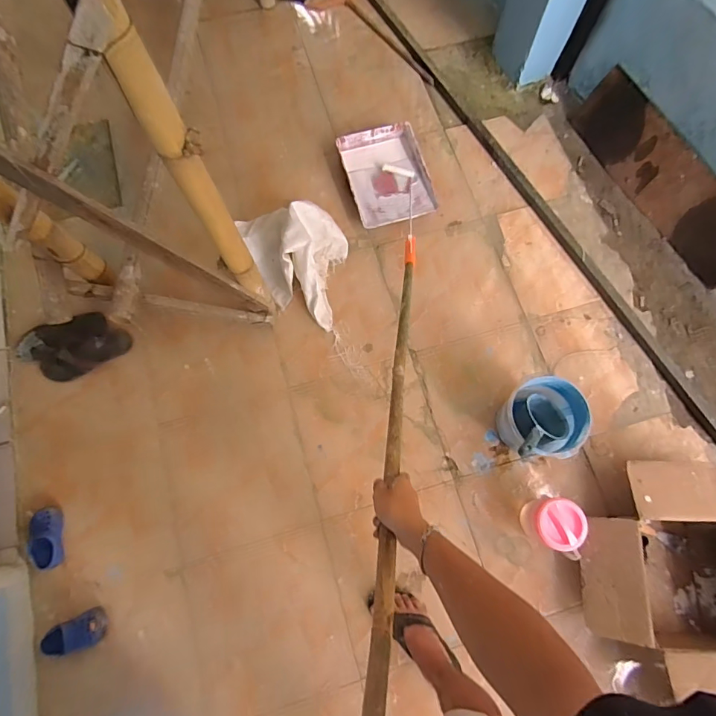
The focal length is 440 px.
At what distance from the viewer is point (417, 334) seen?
1.401 metres

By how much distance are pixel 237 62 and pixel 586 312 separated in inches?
65.09

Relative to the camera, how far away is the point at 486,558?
4.022 feet

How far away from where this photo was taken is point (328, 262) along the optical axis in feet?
4.806

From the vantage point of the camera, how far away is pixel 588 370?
137.4cm

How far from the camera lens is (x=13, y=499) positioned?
1.289 m

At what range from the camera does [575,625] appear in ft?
3.693

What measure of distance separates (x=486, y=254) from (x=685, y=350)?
70.7 centimetres

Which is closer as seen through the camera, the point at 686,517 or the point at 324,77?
the point at 686,517

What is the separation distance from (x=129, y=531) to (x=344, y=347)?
32.18 inches

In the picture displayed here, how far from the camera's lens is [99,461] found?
1.285 metres

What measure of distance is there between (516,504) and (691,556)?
478 mm

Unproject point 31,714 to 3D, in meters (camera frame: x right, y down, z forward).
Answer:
(-0.808, 0.884, 1.079)

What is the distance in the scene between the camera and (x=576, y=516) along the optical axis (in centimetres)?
112.4

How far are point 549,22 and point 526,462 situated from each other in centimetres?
146.3

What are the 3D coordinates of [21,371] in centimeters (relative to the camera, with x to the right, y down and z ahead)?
(-105.3, 4.1, 136.5)

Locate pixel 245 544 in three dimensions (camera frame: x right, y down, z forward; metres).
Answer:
(-0.317, 0.528, 1.234)

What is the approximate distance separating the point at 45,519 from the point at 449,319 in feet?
4.330

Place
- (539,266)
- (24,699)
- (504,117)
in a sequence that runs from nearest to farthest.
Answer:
(24,699) → (539,266) → (504,117)

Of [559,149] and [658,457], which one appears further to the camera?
[559,149]

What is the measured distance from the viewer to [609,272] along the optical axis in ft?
4.815

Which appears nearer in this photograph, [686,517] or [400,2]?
[686,517]

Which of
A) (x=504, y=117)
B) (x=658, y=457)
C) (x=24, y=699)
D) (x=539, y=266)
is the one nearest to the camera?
(x=24, y=699)
